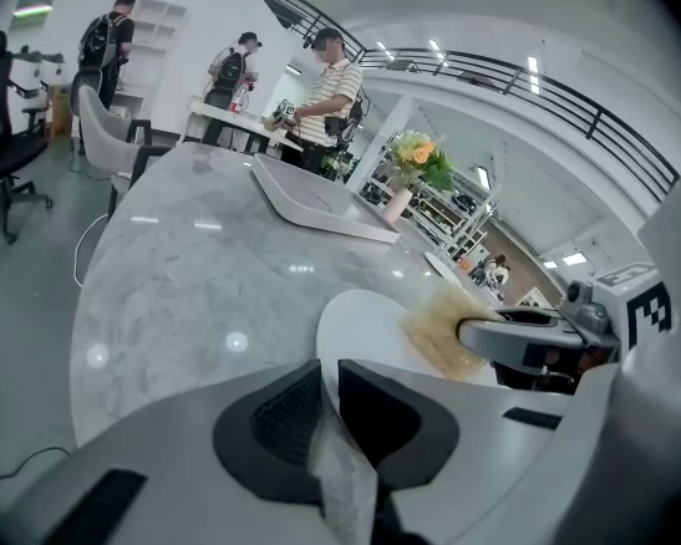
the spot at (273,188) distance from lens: 23.6 centimetres
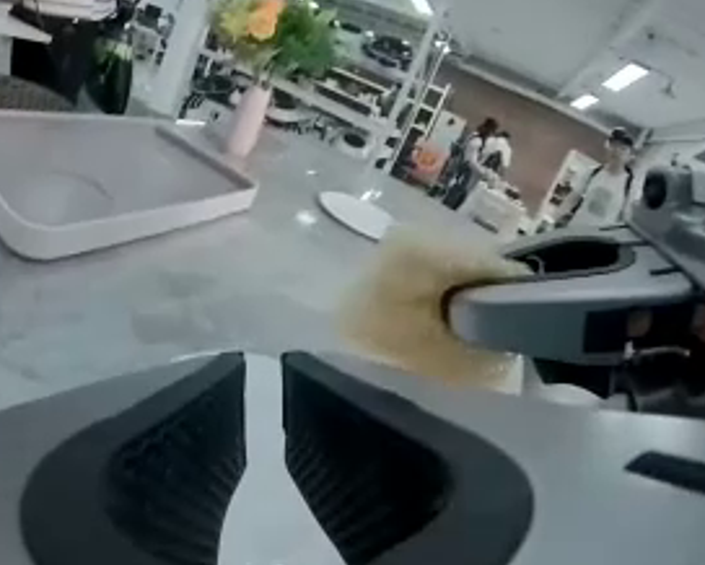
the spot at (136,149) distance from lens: 41.6 centimetres
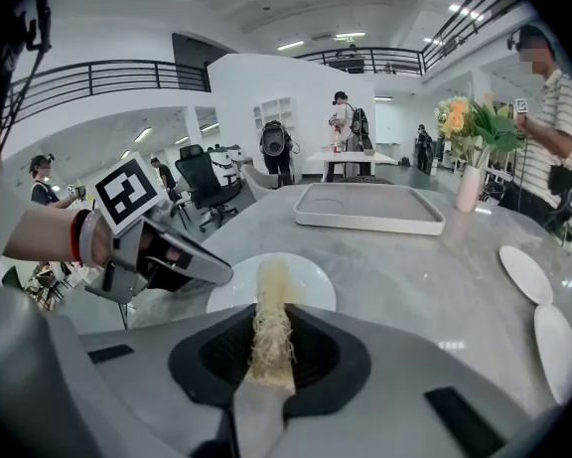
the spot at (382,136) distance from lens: 366.5 centimetres
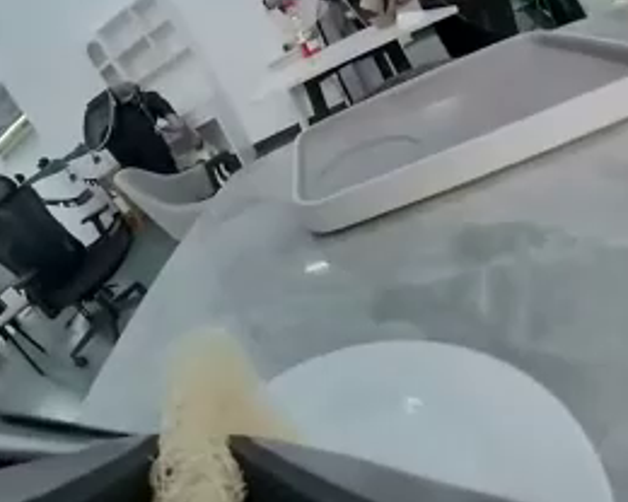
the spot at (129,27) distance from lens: 275.4 centimetres
